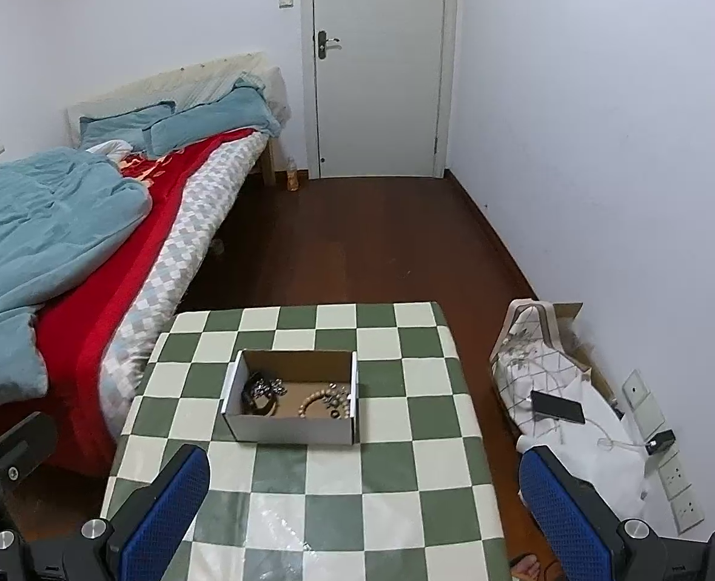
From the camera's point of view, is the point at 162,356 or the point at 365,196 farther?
the point at 365,196

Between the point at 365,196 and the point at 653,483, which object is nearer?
the point at 653,483

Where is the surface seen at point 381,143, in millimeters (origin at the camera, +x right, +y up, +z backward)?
(154, 976, -2337)

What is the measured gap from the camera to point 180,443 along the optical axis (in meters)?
0.477

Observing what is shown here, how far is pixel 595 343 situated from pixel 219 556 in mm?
1067

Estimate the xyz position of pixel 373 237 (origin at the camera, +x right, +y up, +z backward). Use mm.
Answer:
(76, 259, -1815)

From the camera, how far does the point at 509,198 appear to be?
5.019 feet

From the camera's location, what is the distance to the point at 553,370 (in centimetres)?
89.5

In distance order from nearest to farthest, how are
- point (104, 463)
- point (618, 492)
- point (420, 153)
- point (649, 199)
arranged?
point (618, 492) → point (104, 463) → point (649, 199) → point (420, 153)

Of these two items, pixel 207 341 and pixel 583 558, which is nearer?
pixel 583 558

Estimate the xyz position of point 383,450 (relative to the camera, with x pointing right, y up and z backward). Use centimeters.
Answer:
(3.6, -21.8, -47.9)

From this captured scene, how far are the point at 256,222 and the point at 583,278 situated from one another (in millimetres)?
1605

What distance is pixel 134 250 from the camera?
0.849m

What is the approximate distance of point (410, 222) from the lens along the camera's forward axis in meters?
1.953

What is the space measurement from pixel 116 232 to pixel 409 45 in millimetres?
1959

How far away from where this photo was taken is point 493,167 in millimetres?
1677

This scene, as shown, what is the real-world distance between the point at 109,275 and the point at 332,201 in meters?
1.558

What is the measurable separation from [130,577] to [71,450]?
827 millimetres

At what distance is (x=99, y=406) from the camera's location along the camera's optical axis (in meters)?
0.543

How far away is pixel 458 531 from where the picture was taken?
1.244 feet

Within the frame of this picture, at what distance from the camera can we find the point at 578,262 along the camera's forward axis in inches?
40.52

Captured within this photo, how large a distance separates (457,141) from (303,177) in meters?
1.036

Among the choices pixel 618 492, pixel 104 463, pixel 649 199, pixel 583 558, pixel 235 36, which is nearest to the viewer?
pixel 583 558
